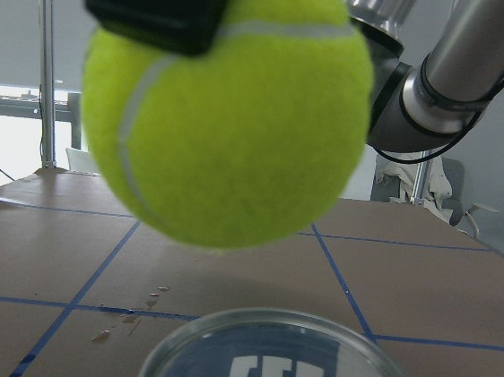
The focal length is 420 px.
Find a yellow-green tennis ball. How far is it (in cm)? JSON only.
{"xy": [225, 117], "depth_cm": 8.5}
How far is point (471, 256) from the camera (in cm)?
91.7
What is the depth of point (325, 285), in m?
0.697
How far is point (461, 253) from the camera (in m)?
0.923
